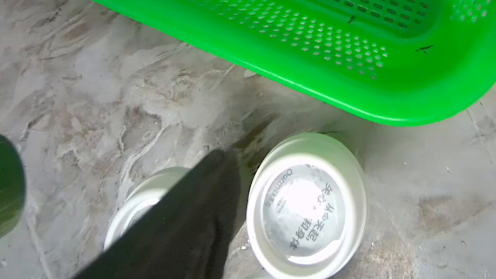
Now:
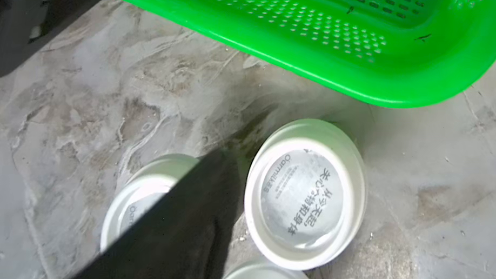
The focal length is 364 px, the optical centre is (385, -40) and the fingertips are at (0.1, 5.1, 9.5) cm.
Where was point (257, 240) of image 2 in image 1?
[259, 254]
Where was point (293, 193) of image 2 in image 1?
[295, 208]
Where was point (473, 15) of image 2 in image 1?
[475, 30]
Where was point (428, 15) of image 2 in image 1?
[429, 25]
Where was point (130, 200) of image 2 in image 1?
[134, 211]
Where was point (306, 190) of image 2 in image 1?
[308, 205]
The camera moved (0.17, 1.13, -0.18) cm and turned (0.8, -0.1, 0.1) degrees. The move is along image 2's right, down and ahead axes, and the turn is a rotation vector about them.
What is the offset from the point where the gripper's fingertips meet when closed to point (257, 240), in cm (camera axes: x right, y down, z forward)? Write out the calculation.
In image 1: (259, 254)
Lens distortion: small
Without the rotation = (259, 254) rotated by (-0.8, 0.1, -0.1) degrees = (259, 263)
Disparity in y = 263 - 240 = 23 px
Pixels from centre = 263 - (-40) = 303 px
Depth = (focal length * move down - pixels from centre * move ahead) / disparity = (364 * 1.13 - 303 * (-0.18)) / 23 = (411.32 - (-54.54)) / 23 = 465.86 / 23 = 20.3 cm
Right of the camera ≈ -7.1 cm
Down from the camera ≈ 14.6 cm
From the fingertips = (right, down, depth) - fingertips = (-7.1, 14.6, 20.3) - (0.1, 5.1, 9.5) = (-7.2, 9.5, 10.8) cm
Is that point where the fingertips would close? no
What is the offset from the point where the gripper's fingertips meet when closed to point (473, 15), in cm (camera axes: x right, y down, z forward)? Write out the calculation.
In image 1: (475, 30)
Lens distortion: small
Without the rotation = (475, 30) rotated by (-0.8, 0.1, -0.1) degrees = (476, 35)
Disparity in y = 35 - 15 = 20 px
Pixels from centre = 35 - (-40) = 75 px
Depth = (focal length * move down - pixels from centre * move ahead) / disparity = (364 * 1.13 - 75 * (-0.18)) / 20 = (411.32 - (-13.5)) / 20 = 424.82 / 20 = 21.2 cm
Right of the camera ≈ 5.1 cm
Down from the camera ≈ 3.0 cm
From the fingertips = (right, down, depth) - fingertips = (5.1, 3.0, 21.2) - (0.1, 5.1, 9.5) = (5.0, -2.1, 11.7) cm
Is that point where the fingertips would close? no
